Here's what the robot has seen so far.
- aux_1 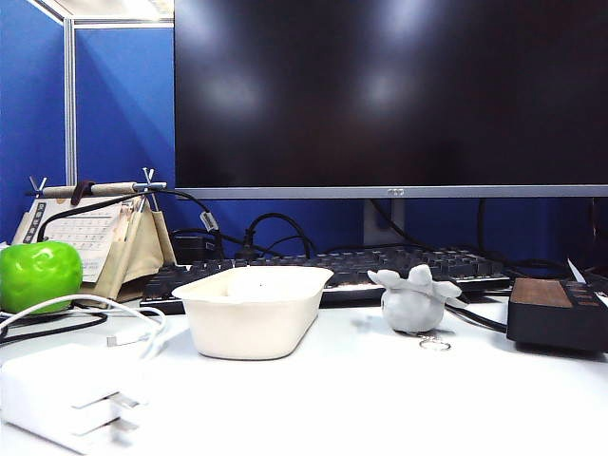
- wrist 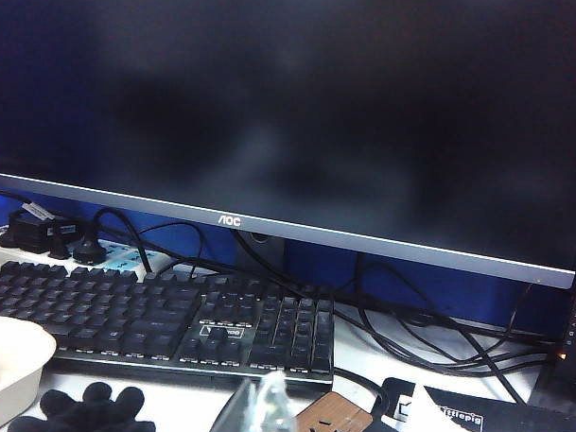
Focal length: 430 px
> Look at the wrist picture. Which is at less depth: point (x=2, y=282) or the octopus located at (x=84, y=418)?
The octopus located at (x=84, y=418).
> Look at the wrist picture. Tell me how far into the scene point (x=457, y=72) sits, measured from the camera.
~338 mm.
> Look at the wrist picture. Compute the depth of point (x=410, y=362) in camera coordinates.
~458 mm.
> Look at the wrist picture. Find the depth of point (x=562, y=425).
~367 mm.
